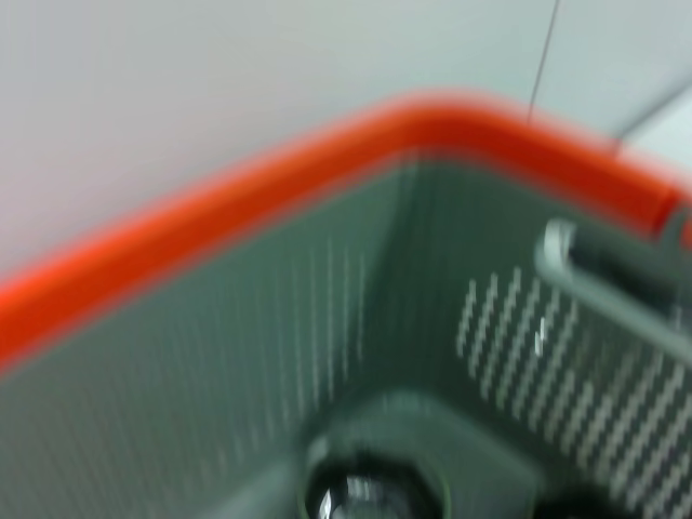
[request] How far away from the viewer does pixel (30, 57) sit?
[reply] ~20.5 cm.
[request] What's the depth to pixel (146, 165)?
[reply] ~25.6 cm.
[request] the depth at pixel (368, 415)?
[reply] ~40.1 cm.
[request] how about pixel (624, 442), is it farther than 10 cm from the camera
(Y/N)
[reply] Y.
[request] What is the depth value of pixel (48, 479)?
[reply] ~25.5 cm.
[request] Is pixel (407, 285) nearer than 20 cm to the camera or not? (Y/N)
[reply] N.
